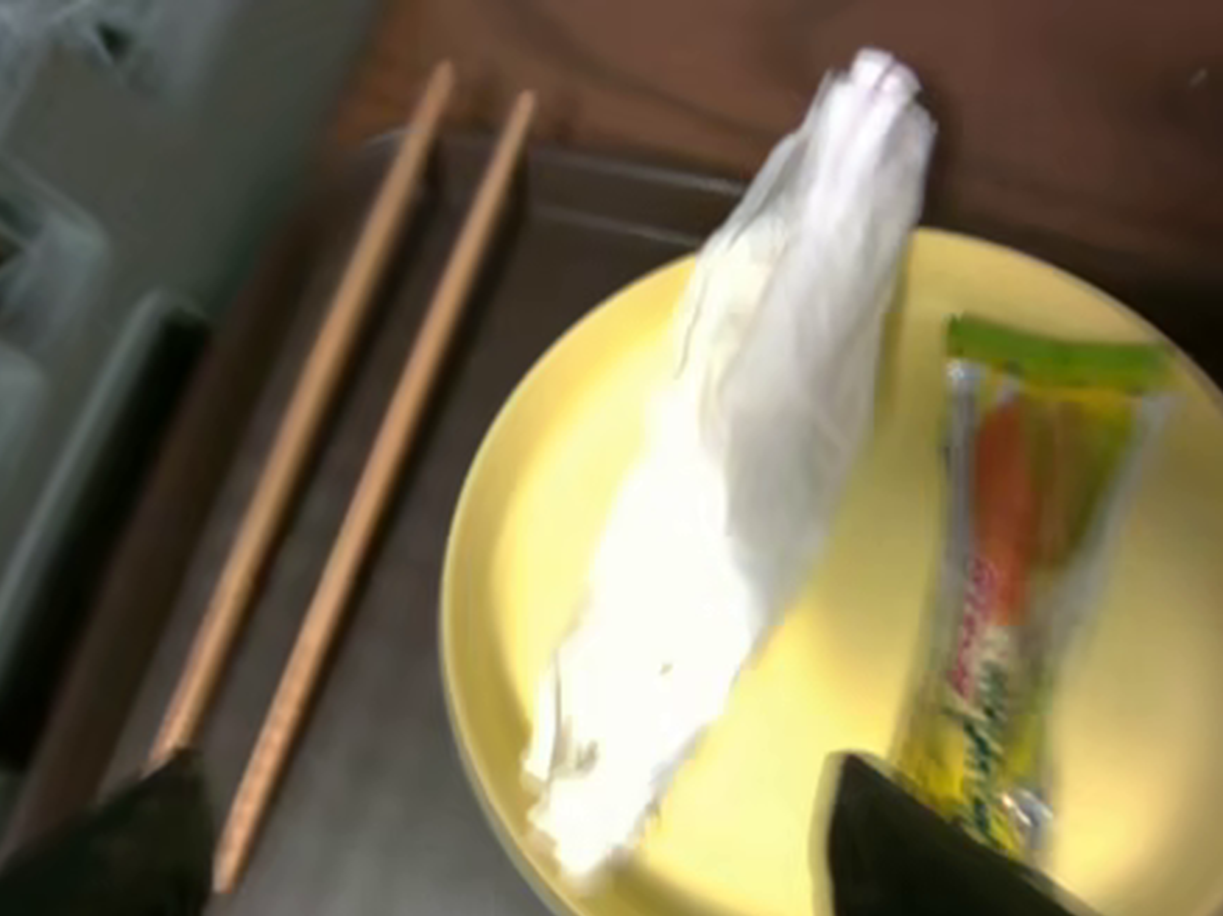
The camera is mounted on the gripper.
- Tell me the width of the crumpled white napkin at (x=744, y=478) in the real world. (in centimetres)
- 4.8 centimetres
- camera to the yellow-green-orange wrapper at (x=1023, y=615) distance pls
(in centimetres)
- 19.8 centimetres
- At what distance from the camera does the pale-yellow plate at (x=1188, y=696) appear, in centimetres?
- 18.9 centimetres
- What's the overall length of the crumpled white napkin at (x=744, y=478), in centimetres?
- 20.6 centimetres
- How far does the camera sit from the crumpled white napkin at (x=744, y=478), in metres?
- 0.216 metres
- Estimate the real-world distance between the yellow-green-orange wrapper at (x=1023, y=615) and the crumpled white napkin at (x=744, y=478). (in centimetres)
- 6.7 centimetres
